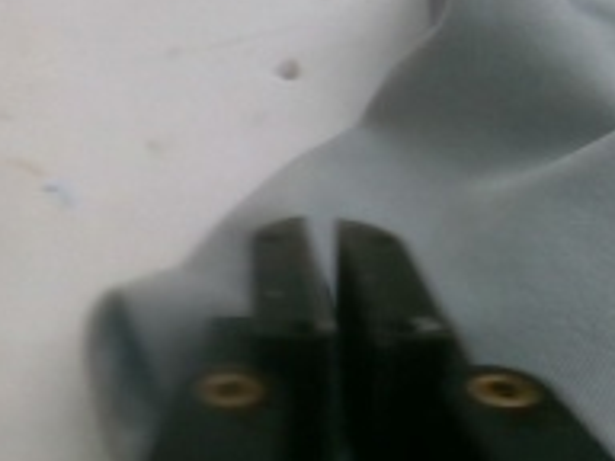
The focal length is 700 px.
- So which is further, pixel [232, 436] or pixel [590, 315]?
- I'd go with pixel [590, 315].
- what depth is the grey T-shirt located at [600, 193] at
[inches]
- Depth: 4.2 in.
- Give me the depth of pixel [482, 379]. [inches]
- I'd estimate 2.8 in.
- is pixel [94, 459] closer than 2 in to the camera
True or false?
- False.
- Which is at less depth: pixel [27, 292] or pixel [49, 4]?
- It's pixel [27, 292].
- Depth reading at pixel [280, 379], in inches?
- It's about 2.8 in away.
